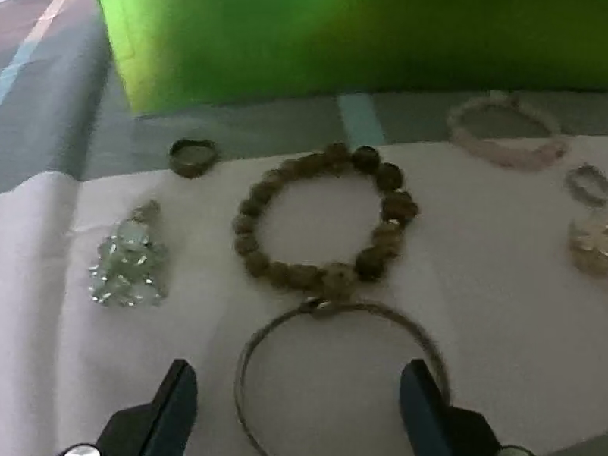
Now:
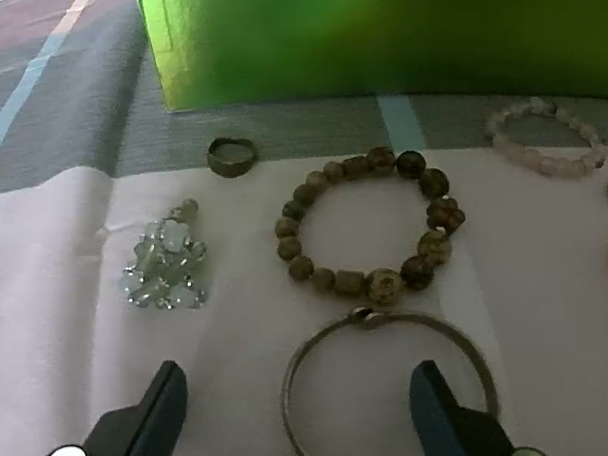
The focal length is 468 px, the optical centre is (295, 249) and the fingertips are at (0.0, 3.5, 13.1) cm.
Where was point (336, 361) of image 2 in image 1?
[288, 350]
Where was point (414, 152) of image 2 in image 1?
[369, 147]
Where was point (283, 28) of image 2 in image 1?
[247, 31]
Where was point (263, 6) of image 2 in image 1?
[227, 10]
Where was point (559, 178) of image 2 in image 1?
[519, 169]
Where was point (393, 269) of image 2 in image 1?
[346, 262]
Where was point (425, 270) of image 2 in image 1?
[378, 262]
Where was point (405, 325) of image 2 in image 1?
[357, 315]
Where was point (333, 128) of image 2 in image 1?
[293, 127]
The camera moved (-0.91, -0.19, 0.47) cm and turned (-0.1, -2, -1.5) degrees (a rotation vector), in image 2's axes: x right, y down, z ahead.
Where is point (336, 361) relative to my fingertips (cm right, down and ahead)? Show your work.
In image 1: (288, 350)
Lens distortion: small
Corrected for the turn = (288, 350) rotated by (0.1, 2, 1.5) degrees = (302, 349)
Shift in x = 302 - 336 = -34 px
Pixels from centre = 302 - 295 = 7 px
Depth = (focal length × move right - pixels from centre × move ahead) / shift = (468 × (-0.91) - 7 × 0.47) / (-34) = (-425.88 - 3.29) / (-34) = -429.17 / (-34) = 12.6 cm
Right of the camera = (x - centre x) × depth / focal length = (336 - 295) × 12.6 / 468 = 1.1 cm
Down from the camera = (y - centre y) × depth / focal length = (361 - 249) × 12.6 / 468 = 3.0 cm
Offset = (right, down, depth) - fingertips = (1.1, 3.0, 12.6) - (0.0, 3.5, 13.1) = (1.1, -0.5, -0.5) cm
Would closing now pinch that exact spot? yes
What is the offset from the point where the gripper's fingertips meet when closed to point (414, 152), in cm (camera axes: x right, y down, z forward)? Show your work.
In image 1: (369, 147)
Lens distortion: too large to triangulate
Estimated depth ≈ 17.2 cm
Right of the camera ≈ 4.5 cm
Down from the camera ≈ -3.7 cm
Offset = (right, down, depth) - fingertips = (4.5, -3.7, 17.2) - (0.0, 3.5, 13.1) = (4.5, -7.2, 4.1) cm
Would closing now pinch that exact spot? no
